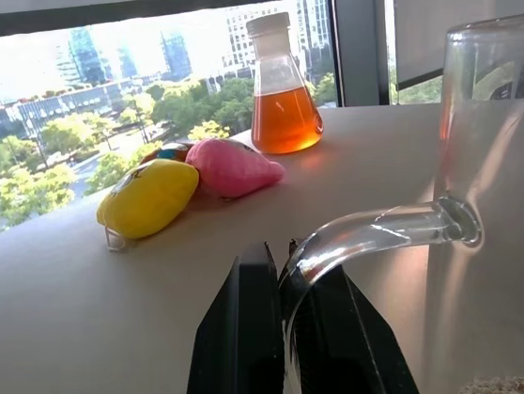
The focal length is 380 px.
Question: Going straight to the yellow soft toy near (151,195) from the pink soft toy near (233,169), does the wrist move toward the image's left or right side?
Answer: Left

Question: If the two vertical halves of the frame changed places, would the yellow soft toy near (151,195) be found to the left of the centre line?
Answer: No

